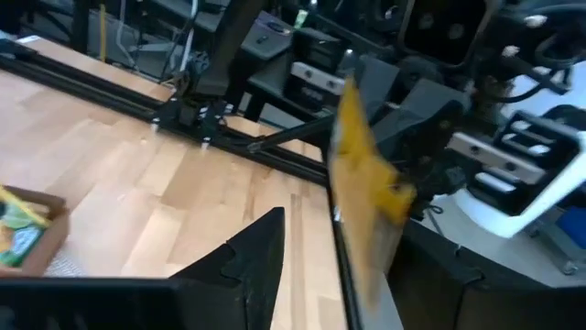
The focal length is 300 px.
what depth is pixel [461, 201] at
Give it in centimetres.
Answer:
It's about 313.6 centimetres away.
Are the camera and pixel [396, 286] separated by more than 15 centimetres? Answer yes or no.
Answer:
no
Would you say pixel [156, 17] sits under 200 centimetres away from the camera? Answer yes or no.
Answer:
yes
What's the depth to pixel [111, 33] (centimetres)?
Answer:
About 207.9 centimetres.
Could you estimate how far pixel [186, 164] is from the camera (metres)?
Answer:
Around 0.577 metres.
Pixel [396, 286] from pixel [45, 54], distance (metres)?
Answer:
The distance is about 0.833 metres.
